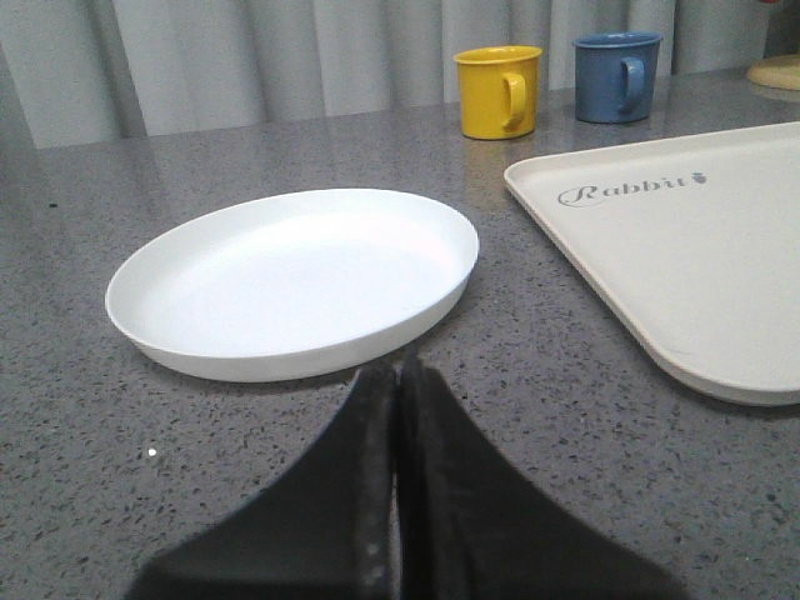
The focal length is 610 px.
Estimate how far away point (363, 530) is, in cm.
6.6
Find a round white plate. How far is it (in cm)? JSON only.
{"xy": [294, 281], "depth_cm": 33.5}
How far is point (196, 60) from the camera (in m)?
0.660
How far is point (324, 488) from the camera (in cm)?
7.6
